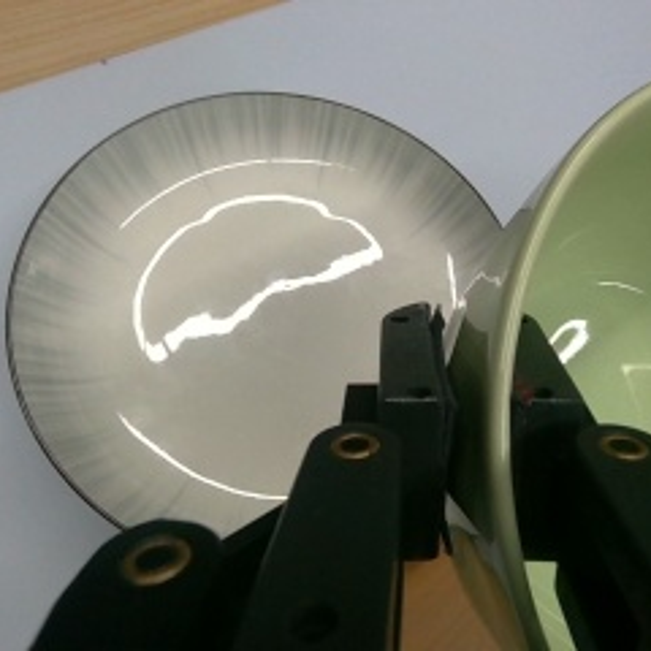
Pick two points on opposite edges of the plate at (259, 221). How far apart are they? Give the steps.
Physical size: about 17.4 cm
Edge pixels: (57, 466), (371, 117)
Size in pixels = sqrt((371 - 57)^2 + (466 - 117)^2) = 469 px
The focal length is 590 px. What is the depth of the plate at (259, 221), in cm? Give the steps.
Distance = focal length * physical size / size in pixels = 590 * 17.4 / 469 = 21.9 cm
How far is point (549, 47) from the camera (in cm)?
34.0
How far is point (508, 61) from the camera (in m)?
0.326
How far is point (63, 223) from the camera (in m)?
0.201
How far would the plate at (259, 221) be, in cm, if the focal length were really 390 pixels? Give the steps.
Distance = focal length * physical size / size in pixels = 390 * 17.4 / 469 = 14.5 cm
